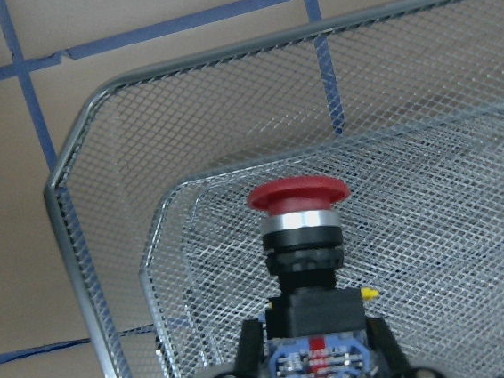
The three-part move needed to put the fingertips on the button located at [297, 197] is 7 millimeters to the left, 58 millimeters up and 0 millimeters back.
